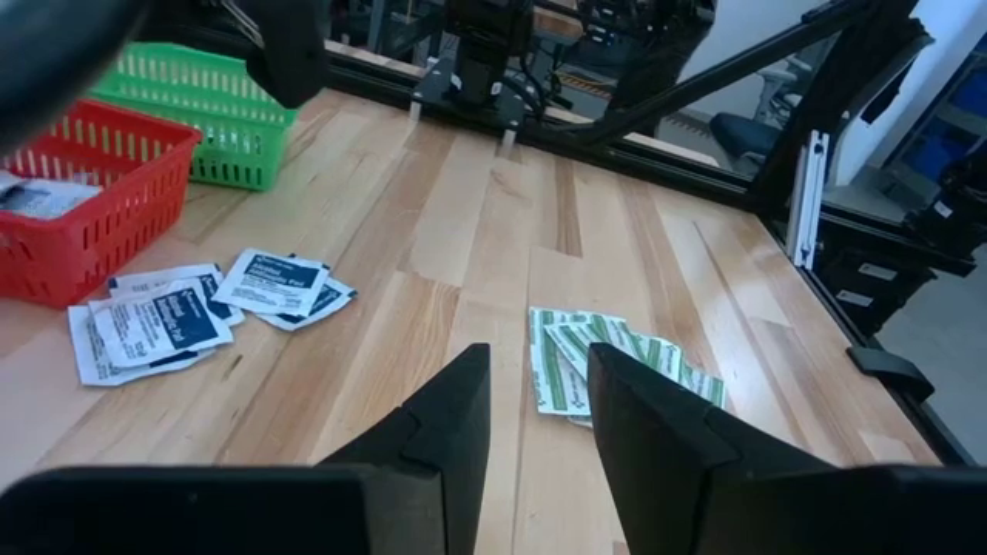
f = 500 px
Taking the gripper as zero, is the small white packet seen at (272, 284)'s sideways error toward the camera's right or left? left
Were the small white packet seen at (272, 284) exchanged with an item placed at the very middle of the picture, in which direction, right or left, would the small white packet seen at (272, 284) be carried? right
